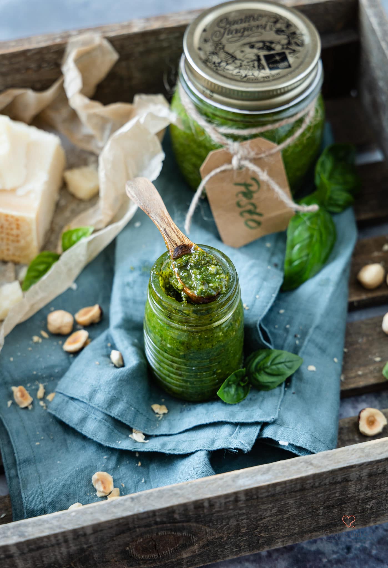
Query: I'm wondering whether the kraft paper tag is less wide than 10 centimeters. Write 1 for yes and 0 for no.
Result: 1
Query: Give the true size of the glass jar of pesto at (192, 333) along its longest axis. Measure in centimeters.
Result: About 8.7 centimeters.
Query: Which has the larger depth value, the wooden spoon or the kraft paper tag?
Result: The kraft paper tag.
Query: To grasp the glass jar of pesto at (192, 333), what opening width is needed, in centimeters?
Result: About 5.5 centimeters.
